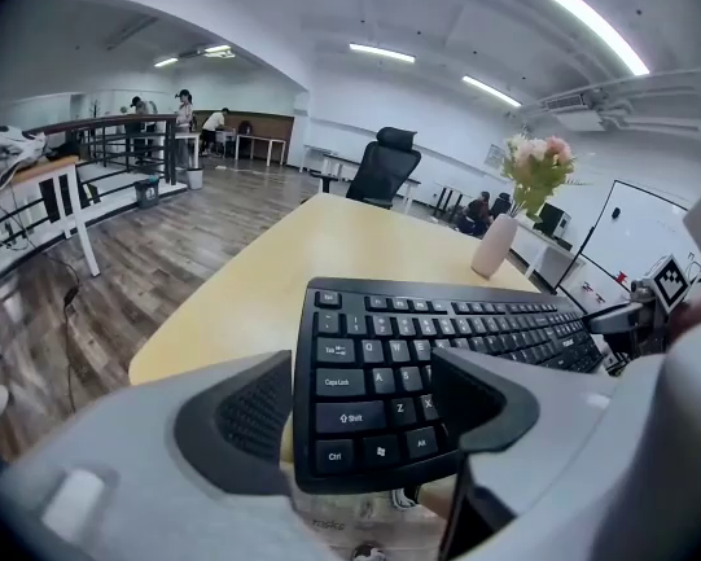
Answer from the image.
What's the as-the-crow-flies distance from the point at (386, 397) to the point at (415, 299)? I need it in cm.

Approx. 9 cm

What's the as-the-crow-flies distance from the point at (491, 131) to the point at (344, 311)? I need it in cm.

Approx. 587 cm

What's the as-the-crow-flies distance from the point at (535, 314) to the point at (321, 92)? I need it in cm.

Approx. 595 cm

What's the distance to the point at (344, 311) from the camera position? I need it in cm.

Approx. 15 cm

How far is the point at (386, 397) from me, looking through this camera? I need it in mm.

Approx. 113 mm

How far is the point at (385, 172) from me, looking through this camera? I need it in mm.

Approx. 1338 mm

